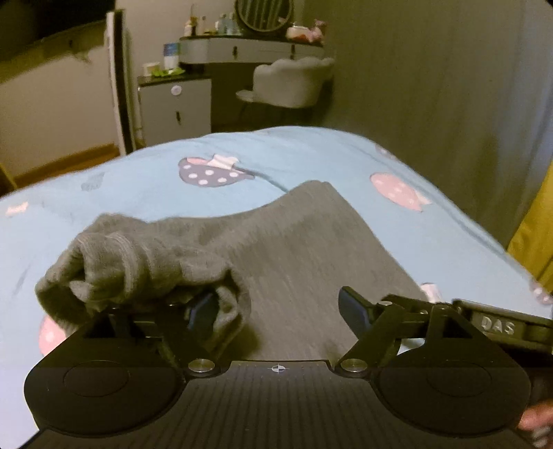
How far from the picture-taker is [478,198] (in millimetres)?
870

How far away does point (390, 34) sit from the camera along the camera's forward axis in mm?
971

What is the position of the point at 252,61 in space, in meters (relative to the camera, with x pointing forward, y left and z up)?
(1.249, 0.136, 0.956)

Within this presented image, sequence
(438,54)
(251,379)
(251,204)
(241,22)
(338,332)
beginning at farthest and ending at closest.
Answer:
(241,22)
(438,54)
(251,204)
(338,332)
(251,379)

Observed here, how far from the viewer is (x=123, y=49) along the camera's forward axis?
3.174ft

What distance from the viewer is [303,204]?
32.5 centimetres

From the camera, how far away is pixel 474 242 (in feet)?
1.336

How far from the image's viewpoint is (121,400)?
0.041m

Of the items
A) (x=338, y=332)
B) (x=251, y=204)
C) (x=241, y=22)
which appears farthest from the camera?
(x=241, y=22)

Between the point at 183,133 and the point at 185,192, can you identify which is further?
the point at 183,133

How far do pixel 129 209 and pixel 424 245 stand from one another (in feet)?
1.569

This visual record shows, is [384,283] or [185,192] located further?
[185,192]

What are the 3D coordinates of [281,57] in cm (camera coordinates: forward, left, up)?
(130.4, -2.6, 102.9)

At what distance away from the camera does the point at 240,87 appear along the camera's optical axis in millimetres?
1380

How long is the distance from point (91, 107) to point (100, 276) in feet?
5.865

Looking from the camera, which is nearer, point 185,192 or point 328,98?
point 185,192

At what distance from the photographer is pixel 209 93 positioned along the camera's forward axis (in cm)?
125.2

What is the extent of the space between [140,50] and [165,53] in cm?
16.6

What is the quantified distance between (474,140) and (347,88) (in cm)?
83.3

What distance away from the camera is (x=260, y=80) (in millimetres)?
1211

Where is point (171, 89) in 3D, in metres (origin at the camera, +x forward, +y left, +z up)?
(1.137, 0.549, 0.731)

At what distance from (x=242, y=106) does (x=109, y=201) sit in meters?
1.298

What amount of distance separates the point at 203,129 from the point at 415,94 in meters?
1.160
